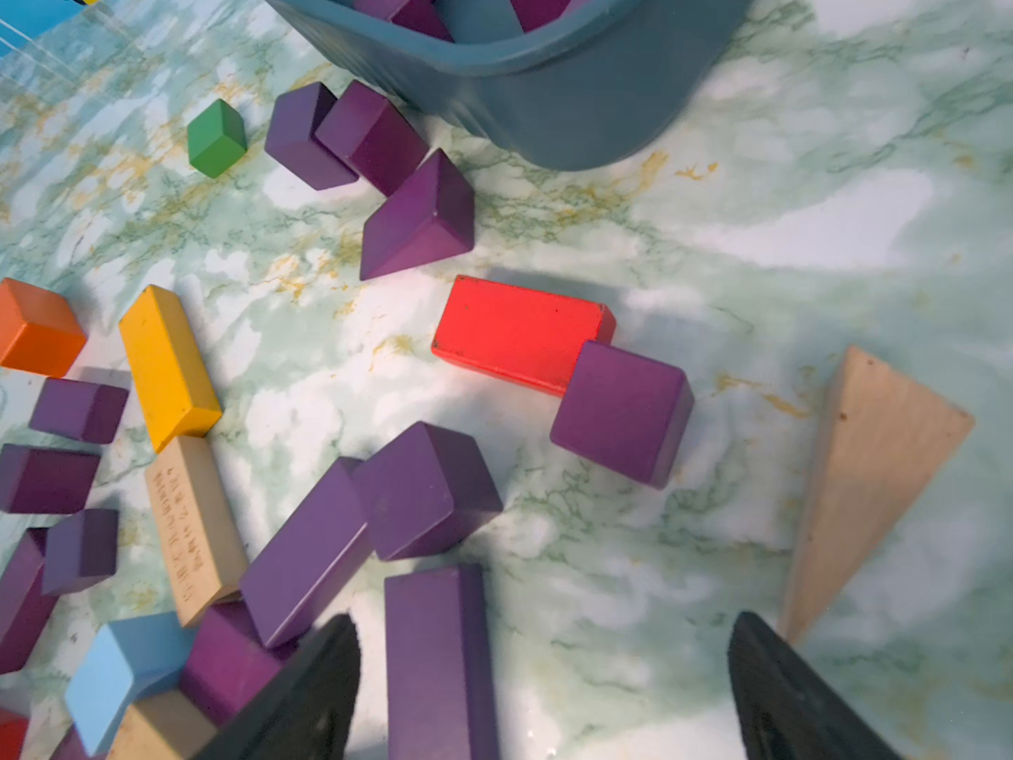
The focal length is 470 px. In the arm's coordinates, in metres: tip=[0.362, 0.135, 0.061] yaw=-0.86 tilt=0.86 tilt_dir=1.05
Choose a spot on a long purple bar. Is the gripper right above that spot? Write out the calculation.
Long purple bar: pixel (17, 610)
Going straight down, the gripper lands at: (594, 610)
Gap right in the picture: about -0.273 m
Gap up in the picture: about -0.013 m
Picture right, in the arm's axes = (cos(yaw), sin(yaw)) = (cos(-0.86), sin(-0.86)) = (0.652, -0.758)
Picture up, in the arm's axes = (-sin(yaw), cos(yaw)) = (0.758, 0.652)
Move = gap right * picture right + gap up * picture up = -0.273 * (0.652, -0.758) + (-0.013) * (0.758, 0.652) = (-0.188, 0.198) m
Target = tip + move = (0.362, 0.135) + (-0.188, 0.198) = (0.174, 0.333) m
Length of the move = sqrt((-0.188)^2 + 0.198^2) = 0.273 m
Lined up (within 0.02 m)? 0.273 >= 0.02, so no
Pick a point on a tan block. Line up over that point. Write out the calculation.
Tan block: pixel (199, 534)
Going straight down, the gripper lands at: (594, 610)
Gap right in the picture: about -0.157 m
Gap up in the picture: about 0.019 m
Picture right, in the arm's axes = (cos(yaw), sin(yaw)) = (cos(-0.86), sin(-0.86)) = (0.652, -0.758)
Picture up, in the arm's axes = (-sin(yaw), cos(yaw)) = (0.758, 0.652)
Move = gap right * picture right + gap up * picture up = -0.157 * (0.652, -0.758) + 0.019 * (0.758, 0.652) = (-0.088, 0.131) m
Target = tip + move = (0.362, 0.135) + (-0.088, 0.131) = (0.274, 0.266) m
Length of the move = sqrt((-0.088)^2 + 0.131^2) = 0.158 m
Lined up before moving (within 0.02 m)? 0.158 >= 0.02, so no
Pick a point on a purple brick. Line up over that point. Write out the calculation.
Purple brick: pixel (628, 400)
Going straight down, the gripper lands at: (594, 610)
Gap right in the picture: about 0.019 m
Gap up in the picture: about 0.051 m
Picture right, in the arm's axes = (cos(yaw), sin(yaw)) = (cos(-0.86), sin(-0.86)) = (0.652, -0.758)
Picture up, in the arm's axes = (-sin(yaw), cos(yaw)) = (0.758, 0.652)
Move = gap right * picture right + gap up * picture up = 0.019 * (0.652, -0.758) + 0.051 * (0.758, 0.652) = (0.051, 0.019) m
Target = tip + move = (0.362, 0.135) + (0.051, 0.019) = (0.413, 0.154) m
Length of the move = sqrt(0.051^2 + 0.019^2) = 0.054 m
Lined up before moving (within 0.02 m)? 0.054 >= 0.02, so no
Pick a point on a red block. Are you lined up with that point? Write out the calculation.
Red block: pixel (512, 333)
Going straight down, the gripper lands at: (594, 610)
Gap right in the picture: about -0.021 m
Gap up in the picture: about 0.080 m
Picture right, in the arm's axes = (cos(yaw), sin(yaw)) = (cos(-0.86), sin(-0.86)) = (0.652, -0.758)
Picture up, in the arm's axes = (-sin(yaw), cos(yaw)) = (0.758, 0.652)
Move = gap right * picture right + gap up * picture up = -0.021 * (0.652, -0.758) + 0.080 * (0.758, 0.652) = (0.047, 0.068) m
Target = tip + move = (0.362, 0.135) + (0.047, 0.068) = (0.409, 0.203) m
Length of the move = sqrt(0.047^2 + 0.068^2) = 0.083 m
Lined up (within 0.02 m)? 0.083 >= 0.02, so no
